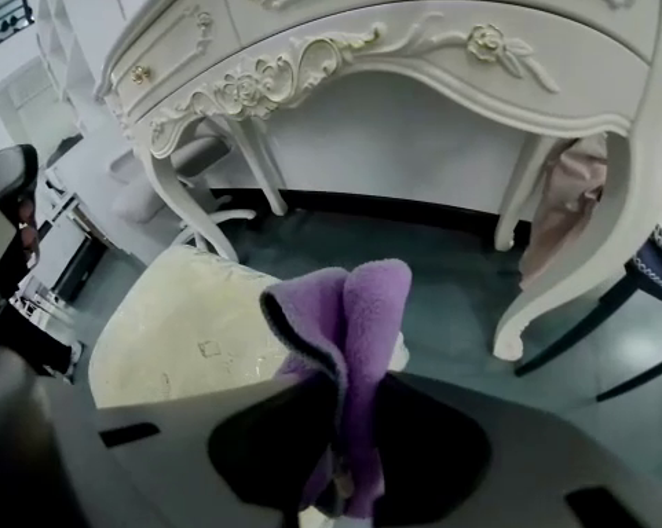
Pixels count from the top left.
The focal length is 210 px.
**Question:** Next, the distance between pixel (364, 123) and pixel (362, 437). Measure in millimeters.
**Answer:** Pixel (362, 437) lies at a distance from pixel (364, 123) of about 709 mm.

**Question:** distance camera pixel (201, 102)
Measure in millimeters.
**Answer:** Along the camera's viewing axis, pixel (201, 102) is 239 mm out.

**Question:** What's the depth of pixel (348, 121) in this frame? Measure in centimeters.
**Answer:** The distance from the camera to pixel (348, 121) is 57.7 cm.

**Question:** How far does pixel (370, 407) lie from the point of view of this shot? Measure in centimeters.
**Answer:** The range from the camera to pixel (370, 407) is 8.8 cm.

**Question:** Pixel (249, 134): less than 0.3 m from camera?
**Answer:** No

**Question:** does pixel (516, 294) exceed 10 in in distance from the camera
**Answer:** Yes

